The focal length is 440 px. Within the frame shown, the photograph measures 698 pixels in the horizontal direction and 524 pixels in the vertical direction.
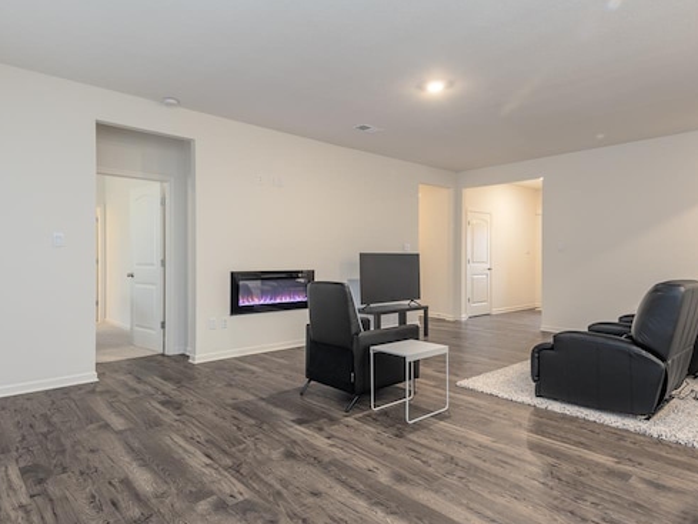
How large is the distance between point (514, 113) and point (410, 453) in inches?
147

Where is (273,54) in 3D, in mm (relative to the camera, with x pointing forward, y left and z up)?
(3419, 583, 1595)

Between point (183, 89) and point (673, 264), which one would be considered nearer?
point (183, 89)

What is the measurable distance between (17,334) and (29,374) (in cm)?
36

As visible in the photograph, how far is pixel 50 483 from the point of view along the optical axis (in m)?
2.27

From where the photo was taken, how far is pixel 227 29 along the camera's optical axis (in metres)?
3.05

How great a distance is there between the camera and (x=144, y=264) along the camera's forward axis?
563 cm

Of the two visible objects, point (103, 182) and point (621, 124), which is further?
point (103, 182)

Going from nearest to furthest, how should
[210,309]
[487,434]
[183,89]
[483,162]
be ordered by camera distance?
[487,434] → [183,89] → [210,309] → [483,162]

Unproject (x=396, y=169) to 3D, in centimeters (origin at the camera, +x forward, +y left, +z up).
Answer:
(707, -76, 149)

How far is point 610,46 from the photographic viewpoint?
3213mm

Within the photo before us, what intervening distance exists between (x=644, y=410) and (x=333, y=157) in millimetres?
4614

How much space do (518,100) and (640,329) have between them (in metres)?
2.43

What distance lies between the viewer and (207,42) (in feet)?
10.6

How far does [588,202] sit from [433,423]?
4824mm

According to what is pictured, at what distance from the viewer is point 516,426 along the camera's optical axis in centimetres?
300

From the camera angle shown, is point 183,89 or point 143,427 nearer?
point 143,427

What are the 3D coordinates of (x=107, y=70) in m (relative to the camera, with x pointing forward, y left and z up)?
(3.77, 2.04, 1.62)

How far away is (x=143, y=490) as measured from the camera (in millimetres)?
2187

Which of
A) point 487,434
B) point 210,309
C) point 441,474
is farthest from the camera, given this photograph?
point 210,309

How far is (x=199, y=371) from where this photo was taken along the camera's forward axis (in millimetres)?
4475

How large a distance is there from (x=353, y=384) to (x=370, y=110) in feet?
9.43

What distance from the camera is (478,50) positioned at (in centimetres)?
330
